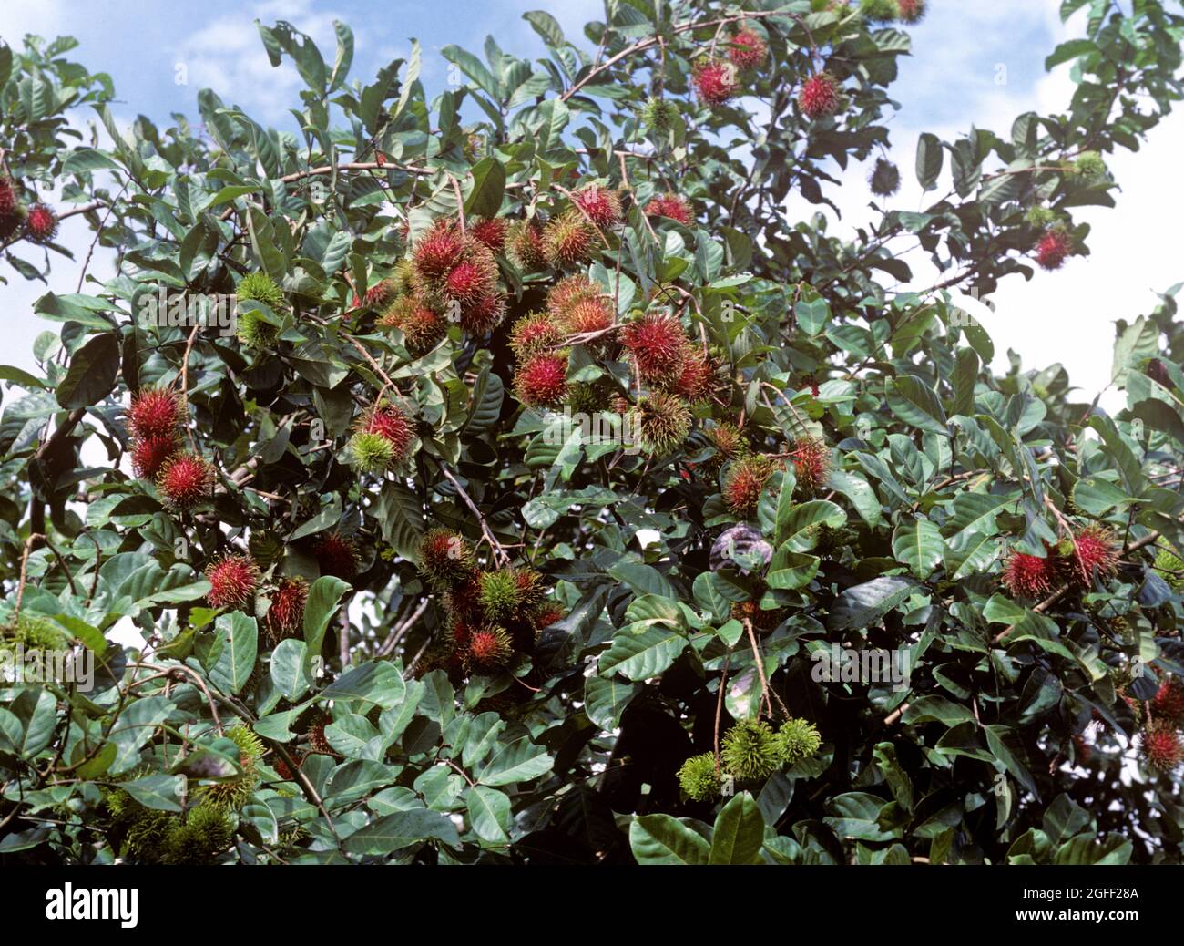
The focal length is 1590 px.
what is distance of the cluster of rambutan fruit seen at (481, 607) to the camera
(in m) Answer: 1.40
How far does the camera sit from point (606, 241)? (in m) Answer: 1.50
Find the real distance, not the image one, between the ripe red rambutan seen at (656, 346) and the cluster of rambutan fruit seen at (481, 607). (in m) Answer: 0.28
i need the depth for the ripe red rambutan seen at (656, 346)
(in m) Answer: 1.33
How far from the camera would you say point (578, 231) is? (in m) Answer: 1.47
